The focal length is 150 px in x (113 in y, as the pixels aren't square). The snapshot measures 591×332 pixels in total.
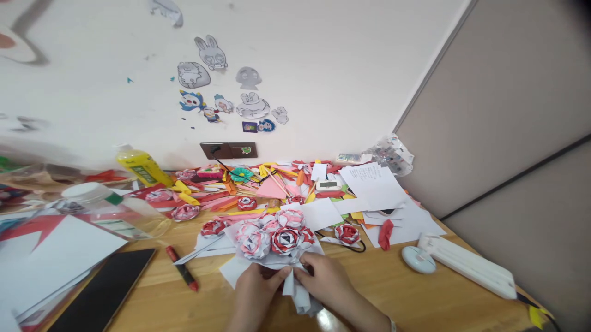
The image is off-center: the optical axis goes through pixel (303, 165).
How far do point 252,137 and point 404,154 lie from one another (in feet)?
1.73

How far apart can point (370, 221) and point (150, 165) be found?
0.65m

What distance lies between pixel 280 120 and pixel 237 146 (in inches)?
7.51

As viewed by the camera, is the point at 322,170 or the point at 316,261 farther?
the point at 322,170

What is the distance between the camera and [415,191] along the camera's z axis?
50.2 cm

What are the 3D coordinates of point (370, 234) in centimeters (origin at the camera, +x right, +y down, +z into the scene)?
(17.0, 23.5, 37.5)

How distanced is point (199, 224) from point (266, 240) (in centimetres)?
25.5

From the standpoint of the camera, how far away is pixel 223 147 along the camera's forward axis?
498 mm

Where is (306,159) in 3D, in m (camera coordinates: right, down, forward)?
(0.009, -0.030, 0.623)

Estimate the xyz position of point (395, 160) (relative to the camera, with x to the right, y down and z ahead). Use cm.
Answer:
(34.7, -2.4, 55.8)

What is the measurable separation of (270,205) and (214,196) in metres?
0.18

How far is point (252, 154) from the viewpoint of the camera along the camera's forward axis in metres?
0.54

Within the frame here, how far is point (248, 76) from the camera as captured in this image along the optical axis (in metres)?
0.36

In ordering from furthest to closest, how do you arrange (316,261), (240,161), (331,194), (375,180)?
(240,161)
(375,180)
(331,194)
(316,261)

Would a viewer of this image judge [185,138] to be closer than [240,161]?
Yes

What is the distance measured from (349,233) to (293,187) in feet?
0.77

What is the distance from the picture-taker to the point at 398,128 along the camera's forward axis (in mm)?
534

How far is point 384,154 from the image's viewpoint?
59.3cm

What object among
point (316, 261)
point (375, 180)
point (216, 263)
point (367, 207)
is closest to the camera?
point (316, 261)

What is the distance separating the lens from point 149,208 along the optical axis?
0.35 meters

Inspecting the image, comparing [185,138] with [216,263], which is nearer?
[216,263]

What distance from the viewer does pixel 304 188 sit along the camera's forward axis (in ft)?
1.64

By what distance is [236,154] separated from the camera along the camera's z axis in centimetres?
52.8
